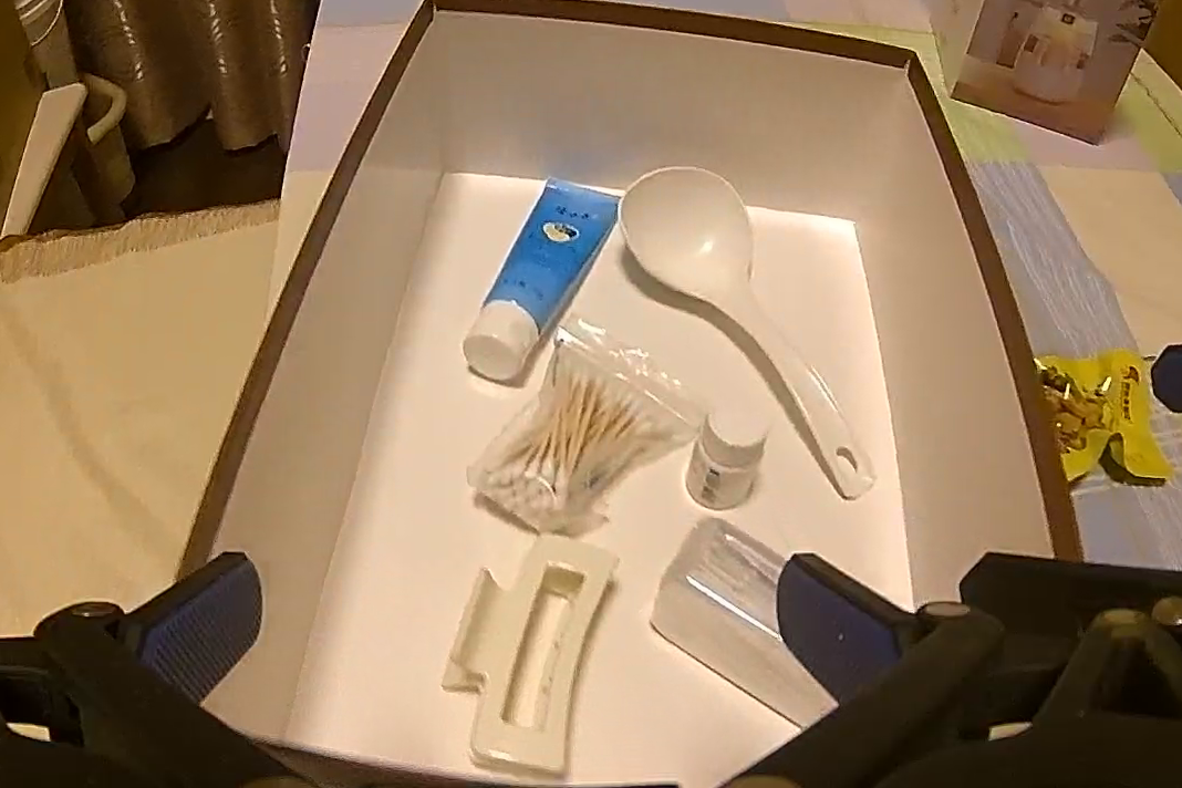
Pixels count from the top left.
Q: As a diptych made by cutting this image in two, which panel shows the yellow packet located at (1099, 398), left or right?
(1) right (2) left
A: 1
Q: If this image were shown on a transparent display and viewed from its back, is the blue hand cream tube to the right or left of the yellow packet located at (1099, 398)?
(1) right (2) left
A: 1
